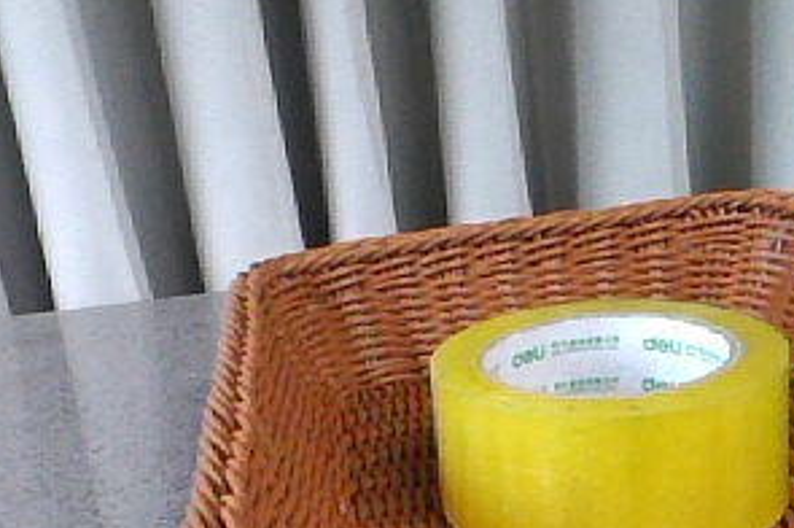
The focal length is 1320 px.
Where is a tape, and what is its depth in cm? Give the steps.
Position in the image: (612, 429)
Endpoints: (437, 435), (787, 435)
Size in the image = 787 - 437 = 350 px
True size ~ 10.2 cm
Depth = focal length * true size / size in the image = 1320 * 10.2 / 350 = 38.5 cm
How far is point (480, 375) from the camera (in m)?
0.39
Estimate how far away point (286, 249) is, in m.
0.75
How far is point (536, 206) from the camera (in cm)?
75.4
